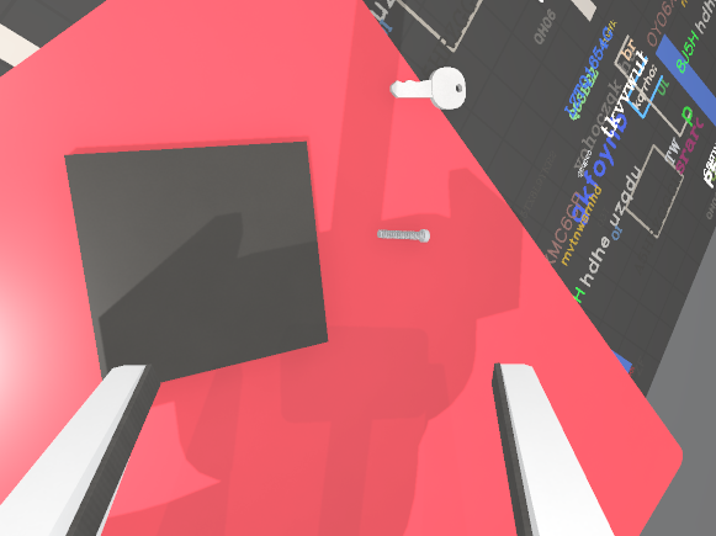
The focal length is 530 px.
To be level with the tile at x=199, y=255, the gripper must still advance three inches.
The separation between the fingertips and the key at x=434, y=89 measures seven inches.
Right now, the bolt at x=404, y=234 is five inches from the gripper tips.
Moving straight along its axis, the tool tip reaches the level of the point at x=424, y=435 after three inches.
The left-right offset of the tile at x=199, y=255 with respect to the end effector is two inches to the left.
The gripper's remaining advance to be level with the point at x=223, y=47 is five inches.
The TCP must translate sideways to align with the point at x=223, y=47, by two inches to the left.
